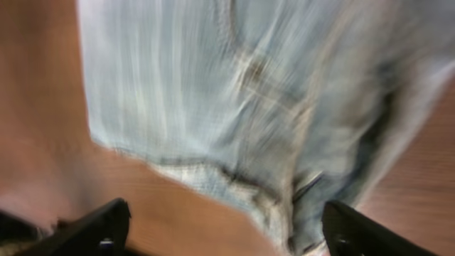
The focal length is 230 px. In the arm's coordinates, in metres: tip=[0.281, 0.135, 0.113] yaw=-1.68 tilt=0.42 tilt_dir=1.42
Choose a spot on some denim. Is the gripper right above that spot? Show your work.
Denim: at (266, 96)
Going straight down, the gripper lands at: (285, 115)
Gap right in the picture ≈ -0.019 m
Gap up in the picture ≈ 0.015 m
Picture right, in the arm's axes = (cos(yaw), sin(yaw)) = (cos(-1.68), sin(-1.68)) = (-0.109, -0.994)
Picture up, in the arm's axes = (-sin(yaw), cos(yaw)) = (0.994, -0.109)
Move = gap right × picture right + gap up × picture up = -0.019 × (-0.109, -0.994) + 0.015 × (0.994, -0.109) = (0.017, 0.017) m
Target = tip + move = (0.281, 0.135) + (0.017, 0.017) = (0.298, 0.152) m
Length of the move = √(0.017² + 0.017²) = 0.024 m
Lined up (within 0.02 m)? 0.024 ≥ 0.02, so no
